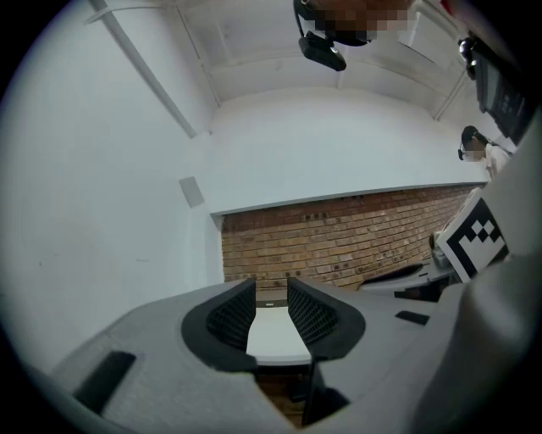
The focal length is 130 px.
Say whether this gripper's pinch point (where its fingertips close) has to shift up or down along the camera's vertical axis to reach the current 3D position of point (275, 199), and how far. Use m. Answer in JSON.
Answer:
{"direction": "up", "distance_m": 0.167}

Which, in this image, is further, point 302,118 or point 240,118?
point 240,118

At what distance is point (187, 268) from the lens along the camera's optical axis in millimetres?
768

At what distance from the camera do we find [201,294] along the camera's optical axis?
7.4cm

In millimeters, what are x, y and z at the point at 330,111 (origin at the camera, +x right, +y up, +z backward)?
(645, 1136, -1088)

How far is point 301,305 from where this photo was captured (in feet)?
0.283

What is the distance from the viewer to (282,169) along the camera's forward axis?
0.956 m

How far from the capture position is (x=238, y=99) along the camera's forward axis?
54.19 inches

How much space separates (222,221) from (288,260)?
2.126 feet

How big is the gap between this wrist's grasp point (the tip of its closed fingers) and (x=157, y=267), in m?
0.807

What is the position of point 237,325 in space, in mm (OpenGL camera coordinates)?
(-25, -82, -75)

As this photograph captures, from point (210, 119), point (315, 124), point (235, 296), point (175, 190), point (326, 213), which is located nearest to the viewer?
point (235, 296)

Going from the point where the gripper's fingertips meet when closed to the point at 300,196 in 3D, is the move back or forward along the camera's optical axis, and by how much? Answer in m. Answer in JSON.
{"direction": "forward", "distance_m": 0.773}

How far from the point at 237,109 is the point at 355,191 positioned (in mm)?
1610

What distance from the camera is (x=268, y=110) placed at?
1.198m

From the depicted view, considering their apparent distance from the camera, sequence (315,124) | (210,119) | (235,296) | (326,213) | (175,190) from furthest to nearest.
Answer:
(210,119) → (315,124) → (326,213) → (175,190) → (235,296)

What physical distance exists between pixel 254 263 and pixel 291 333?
60.1 cm

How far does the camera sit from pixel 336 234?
36.19 inches

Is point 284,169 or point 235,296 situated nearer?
point 235,296

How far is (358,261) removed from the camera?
0.834 metres

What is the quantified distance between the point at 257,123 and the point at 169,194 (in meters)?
1.066

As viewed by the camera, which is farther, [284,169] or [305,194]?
[284,169]

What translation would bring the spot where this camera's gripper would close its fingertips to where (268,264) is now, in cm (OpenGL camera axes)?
(-3.4, -31.4, -82.1)

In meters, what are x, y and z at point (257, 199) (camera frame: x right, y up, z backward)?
(-0.105, 0.116, -0.918)

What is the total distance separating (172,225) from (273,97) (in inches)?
70.37

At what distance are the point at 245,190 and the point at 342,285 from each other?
102.6cm

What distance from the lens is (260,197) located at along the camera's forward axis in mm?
920
